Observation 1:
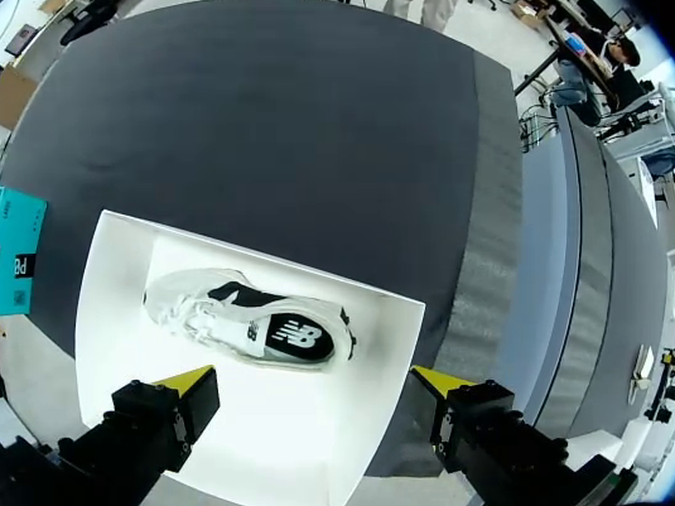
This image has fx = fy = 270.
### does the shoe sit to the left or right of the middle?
Left.

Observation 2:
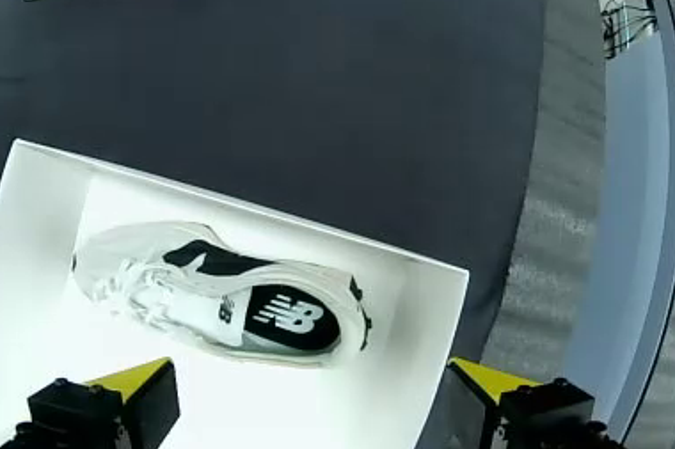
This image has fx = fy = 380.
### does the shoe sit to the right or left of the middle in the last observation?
Left.

